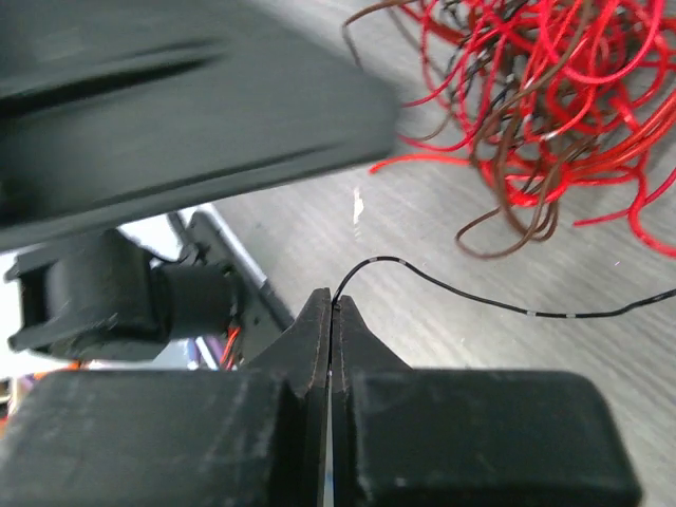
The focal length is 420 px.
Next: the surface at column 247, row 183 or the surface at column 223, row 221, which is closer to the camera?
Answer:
In the depth comparison of the surface at column 247, row 183 and the surface at column 223, row 221, the closer one is the surface at column 247, row 183.
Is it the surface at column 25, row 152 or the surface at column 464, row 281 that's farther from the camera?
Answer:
In this photo, of the surface at column 25, row 152 and the surface at column 464, row 281, the more distant one is the surface at column 464, row 281.
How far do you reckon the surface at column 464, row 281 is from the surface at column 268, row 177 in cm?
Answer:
distance from the surface at column 464, row 281 to the surface at column 268, row 177 is roughly 16.1 cm
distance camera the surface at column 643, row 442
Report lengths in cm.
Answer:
The distance between the camera and the surface at column 643, row 442 comes out to 15.7 cm.
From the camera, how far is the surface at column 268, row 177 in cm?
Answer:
The image puts the surface at column 268, row 177 at a depth of 7.2 cm.
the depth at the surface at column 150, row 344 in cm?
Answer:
The distance between the camera and the surface at column 150, row 344 comes out to 27.8 cm.
